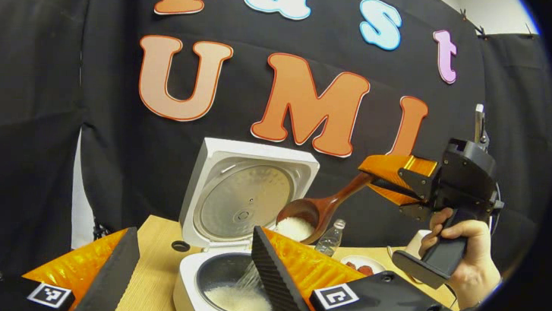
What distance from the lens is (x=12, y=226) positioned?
0.373 meters

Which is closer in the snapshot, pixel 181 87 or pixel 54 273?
pixel 54 273

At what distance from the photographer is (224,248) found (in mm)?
489

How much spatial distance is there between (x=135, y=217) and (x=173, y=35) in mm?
889

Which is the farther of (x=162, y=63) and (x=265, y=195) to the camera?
(x=162, y=63)

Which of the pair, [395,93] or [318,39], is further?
[395,93]

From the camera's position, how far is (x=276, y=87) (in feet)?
2.454

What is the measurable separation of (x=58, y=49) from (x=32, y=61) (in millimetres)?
145

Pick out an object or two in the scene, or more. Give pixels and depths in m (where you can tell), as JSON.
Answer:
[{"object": "rice cooker", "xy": [231, 306], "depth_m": 0.438}, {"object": "wooden spoon", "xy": [315, 211]}]

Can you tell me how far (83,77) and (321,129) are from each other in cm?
88.6

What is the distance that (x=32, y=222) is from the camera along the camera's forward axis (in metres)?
0.482

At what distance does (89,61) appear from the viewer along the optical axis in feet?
2.032

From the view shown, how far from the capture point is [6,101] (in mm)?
286

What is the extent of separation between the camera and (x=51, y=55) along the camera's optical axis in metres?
0.422

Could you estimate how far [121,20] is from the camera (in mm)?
633

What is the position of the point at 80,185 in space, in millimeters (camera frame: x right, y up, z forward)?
(-787, -166, 755)

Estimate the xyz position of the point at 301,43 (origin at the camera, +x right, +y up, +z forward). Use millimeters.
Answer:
(111, 404, 727)

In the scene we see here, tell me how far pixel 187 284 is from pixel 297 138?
1.938 feet
